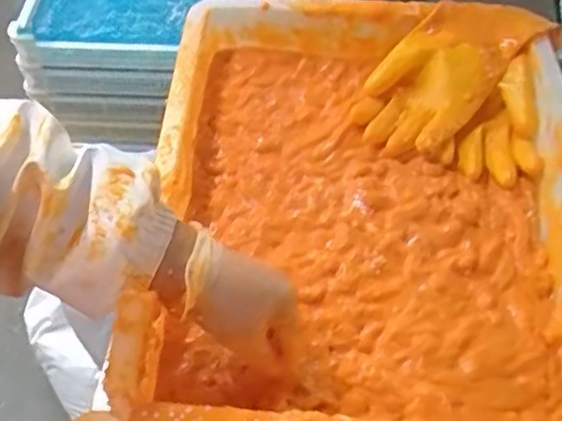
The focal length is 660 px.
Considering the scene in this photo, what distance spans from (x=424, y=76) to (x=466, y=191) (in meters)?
0.17

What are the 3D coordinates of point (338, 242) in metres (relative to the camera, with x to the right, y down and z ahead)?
(0.051, 0.029, 0.596)

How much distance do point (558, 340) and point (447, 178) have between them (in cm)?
18.0

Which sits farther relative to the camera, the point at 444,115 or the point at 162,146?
the point at 444,115

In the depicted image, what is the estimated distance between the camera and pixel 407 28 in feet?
2.47

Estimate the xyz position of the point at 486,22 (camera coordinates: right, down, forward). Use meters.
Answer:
(0.220, -0.203, 0.727)

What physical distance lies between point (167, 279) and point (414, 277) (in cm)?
25.2

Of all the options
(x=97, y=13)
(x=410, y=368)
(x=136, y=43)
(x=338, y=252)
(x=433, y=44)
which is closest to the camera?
(x=410, y=368)

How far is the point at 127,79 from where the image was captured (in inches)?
44.16

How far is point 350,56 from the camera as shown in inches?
30.39

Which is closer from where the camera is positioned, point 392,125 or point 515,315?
point 515,315

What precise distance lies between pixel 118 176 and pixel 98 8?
96.7 centimetres

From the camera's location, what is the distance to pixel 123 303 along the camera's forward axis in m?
0.48

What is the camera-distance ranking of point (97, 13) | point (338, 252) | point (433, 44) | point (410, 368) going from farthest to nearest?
point (97, 13), point (433, 44), point (338, 252), point (410, 368)

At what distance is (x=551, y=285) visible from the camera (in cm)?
60.2

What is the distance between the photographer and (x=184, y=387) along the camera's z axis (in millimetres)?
498

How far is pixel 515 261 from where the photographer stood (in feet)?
2.01

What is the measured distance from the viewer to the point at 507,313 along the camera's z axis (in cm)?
57.5

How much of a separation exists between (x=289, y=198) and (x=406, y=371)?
7.83 inches

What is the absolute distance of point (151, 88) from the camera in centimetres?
112.7

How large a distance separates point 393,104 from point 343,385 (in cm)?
31.5

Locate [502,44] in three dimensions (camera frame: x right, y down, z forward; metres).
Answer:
(0.234, -0.177, 0.719)

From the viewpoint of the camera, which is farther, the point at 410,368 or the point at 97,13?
the point at 97,13
